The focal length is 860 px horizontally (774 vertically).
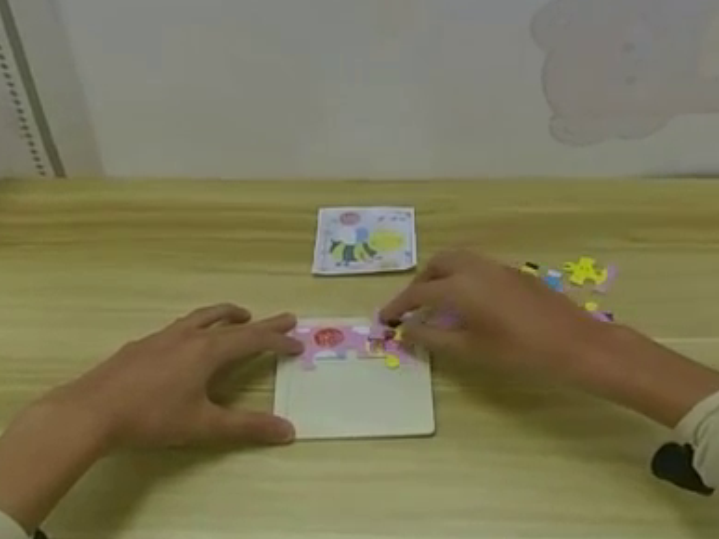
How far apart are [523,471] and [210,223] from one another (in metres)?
0.339

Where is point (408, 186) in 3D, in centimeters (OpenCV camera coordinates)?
(4.3, -8.1, 75.6)

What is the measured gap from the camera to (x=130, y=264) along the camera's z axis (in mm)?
712

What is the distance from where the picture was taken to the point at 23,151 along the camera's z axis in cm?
74.9

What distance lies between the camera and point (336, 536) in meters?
0.547

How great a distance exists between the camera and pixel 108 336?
67.4 centimetres

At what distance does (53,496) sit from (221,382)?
0.543 ft

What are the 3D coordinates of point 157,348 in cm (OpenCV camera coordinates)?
(-12.9, 5.5, 55.8)

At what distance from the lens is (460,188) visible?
2.487 feet

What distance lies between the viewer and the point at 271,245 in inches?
28.55

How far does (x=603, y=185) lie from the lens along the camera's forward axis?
75.1cm

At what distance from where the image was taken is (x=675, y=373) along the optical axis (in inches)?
20.02

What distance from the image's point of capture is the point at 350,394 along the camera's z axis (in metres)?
0.616

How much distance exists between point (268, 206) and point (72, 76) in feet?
0.645

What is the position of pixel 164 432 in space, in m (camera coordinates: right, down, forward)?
(-0.118, 0.108, 0.530)
